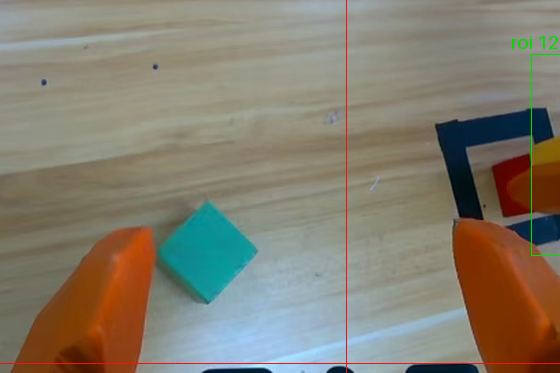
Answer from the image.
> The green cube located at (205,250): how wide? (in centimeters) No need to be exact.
4
